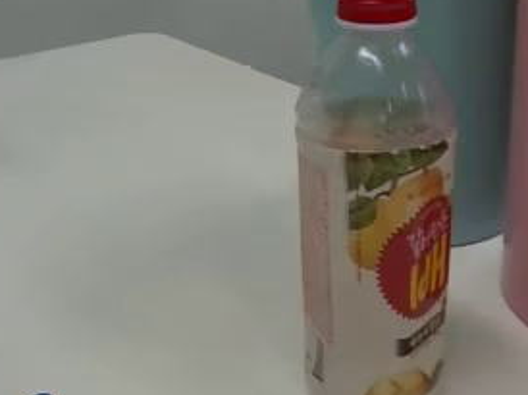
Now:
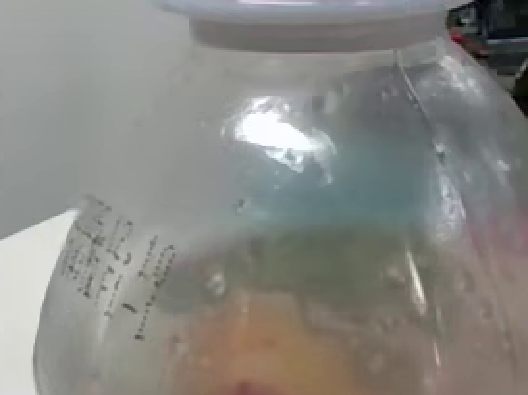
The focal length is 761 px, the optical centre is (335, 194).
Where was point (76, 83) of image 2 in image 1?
out of view
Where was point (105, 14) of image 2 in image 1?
out of view
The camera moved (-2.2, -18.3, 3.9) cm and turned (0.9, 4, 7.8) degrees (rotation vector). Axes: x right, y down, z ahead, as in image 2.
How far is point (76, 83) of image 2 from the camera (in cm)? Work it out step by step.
Match in image 1: out of view, so can't triangulate
Depth by eye ≈ 147.7 cm
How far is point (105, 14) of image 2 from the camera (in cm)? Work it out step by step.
Match in image 1: out of view, so can't triangulate
Depth by eye ≈ 148.8 cm
